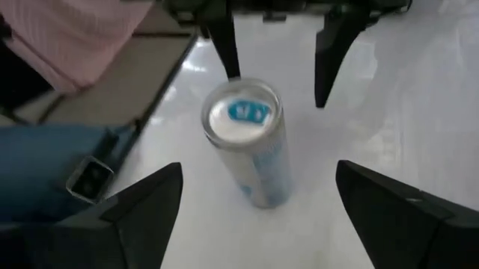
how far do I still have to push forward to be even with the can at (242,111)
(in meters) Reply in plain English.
The gripper's remaining advance to be level with the can at (242,111) is 0.054 m.
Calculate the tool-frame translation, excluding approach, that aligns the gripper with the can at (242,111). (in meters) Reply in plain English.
The lateral and vertical move bringing the gripper in line with the can at (242,111) is 0.008 m to the left and 0.014 m up.
